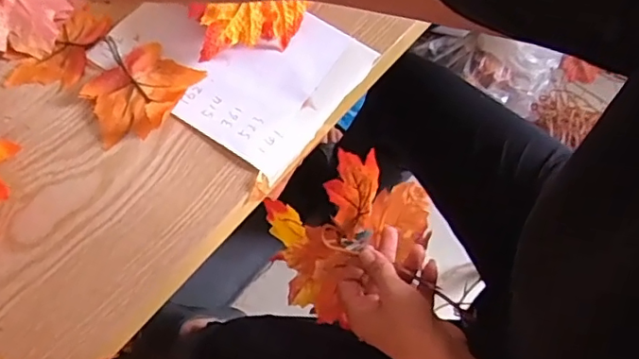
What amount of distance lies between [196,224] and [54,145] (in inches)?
4.78

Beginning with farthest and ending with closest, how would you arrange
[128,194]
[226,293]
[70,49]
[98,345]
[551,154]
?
[226,293] → [551,154] → [70,49] → [128,194] → [98,345]

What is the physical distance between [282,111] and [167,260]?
5.40 inches

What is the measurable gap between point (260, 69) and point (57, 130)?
157 millimetres

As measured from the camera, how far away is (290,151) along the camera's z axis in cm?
42.0

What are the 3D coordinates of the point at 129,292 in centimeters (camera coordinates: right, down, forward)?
(-12.4, 7.3, 36.3)

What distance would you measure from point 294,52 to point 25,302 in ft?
0.859

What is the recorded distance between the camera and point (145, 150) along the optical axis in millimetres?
402

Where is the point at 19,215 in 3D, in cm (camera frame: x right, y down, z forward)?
(-20.4, 2.5, 38.0)

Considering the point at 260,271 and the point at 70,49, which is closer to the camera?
the point at 70,49

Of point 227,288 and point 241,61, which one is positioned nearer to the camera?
point 241,61

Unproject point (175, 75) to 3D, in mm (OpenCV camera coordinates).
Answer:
(-110, -80, 428)

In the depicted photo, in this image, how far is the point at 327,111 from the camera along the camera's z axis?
0.431 m

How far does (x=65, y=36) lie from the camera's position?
0.435m

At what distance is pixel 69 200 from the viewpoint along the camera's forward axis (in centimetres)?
38.6

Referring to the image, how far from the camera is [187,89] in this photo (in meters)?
0.425

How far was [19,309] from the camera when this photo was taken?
35.4cm

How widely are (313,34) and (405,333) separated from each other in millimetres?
242

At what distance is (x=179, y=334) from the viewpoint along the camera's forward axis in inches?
37.00

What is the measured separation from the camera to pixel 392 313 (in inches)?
16.83

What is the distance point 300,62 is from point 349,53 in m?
0.040

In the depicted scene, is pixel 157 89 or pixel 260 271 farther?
pixel 260 271

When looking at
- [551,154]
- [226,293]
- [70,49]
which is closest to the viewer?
[70,49]
